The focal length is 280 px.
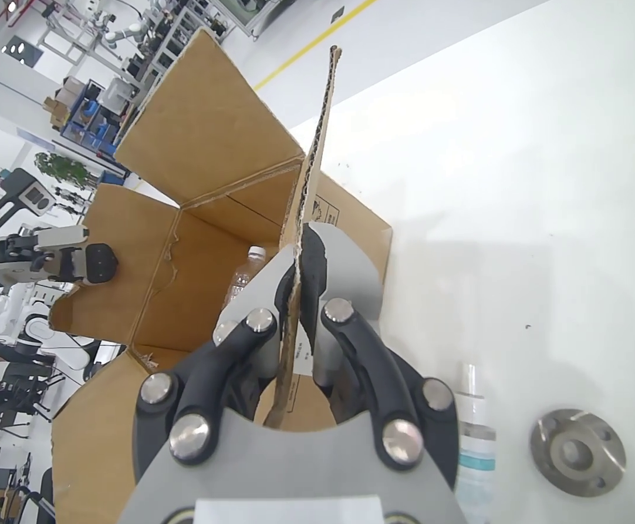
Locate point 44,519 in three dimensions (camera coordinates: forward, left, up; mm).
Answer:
(1303, 1443, -1381)

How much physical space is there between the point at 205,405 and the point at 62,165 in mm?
6994

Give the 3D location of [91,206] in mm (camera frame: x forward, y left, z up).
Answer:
(362, 314, 75)

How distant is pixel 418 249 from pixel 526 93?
0.205 m

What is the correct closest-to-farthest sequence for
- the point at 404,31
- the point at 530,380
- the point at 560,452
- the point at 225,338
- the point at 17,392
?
the point at 225,338
the point at 560,452
the point at 530,380
the point at 404,31
the point at 17,392

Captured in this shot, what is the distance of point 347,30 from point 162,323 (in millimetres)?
2250

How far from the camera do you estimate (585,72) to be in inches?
10.00

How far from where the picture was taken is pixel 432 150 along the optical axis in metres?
0.351

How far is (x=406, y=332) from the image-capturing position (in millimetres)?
304

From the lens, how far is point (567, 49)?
270mm

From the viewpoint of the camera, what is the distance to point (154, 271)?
1.339ft

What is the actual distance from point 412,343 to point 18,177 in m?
0.512

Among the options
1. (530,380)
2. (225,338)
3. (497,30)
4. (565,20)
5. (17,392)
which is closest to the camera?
(225,338)

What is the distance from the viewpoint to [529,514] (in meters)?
0.196

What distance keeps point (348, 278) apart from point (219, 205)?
1.104 feet

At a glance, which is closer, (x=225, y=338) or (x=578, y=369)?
(x=225, y=338)

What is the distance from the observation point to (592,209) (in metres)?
0.227

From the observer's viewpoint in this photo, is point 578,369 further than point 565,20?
No

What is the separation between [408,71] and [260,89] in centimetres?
257.4

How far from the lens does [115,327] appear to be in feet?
1.238

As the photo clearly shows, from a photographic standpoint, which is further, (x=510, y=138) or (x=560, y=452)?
(x=510, y=138)

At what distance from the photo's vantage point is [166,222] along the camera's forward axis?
418 millimetres

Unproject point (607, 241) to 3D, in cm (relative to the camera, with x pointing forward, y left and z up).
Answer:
(21.5, -22.8, 1.6)
